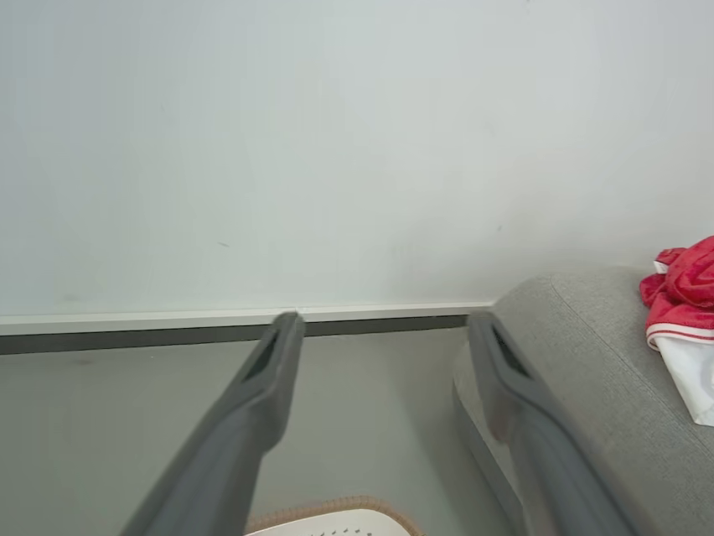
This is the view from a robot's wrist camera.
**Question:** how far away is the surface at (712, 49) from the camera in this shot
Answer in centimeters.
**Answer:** 66.3

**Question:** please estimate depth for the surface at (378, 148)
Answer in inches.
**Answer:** 23.2

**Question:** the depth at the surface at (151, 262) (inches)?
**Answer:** 23.1

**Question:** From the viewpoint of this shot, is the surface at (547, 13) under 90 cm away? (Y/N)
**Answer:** Y

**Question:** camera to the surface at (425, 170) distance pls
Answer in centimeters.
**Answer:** 63.8

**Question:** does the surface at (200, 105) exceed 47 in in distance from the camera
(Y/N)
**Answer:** N

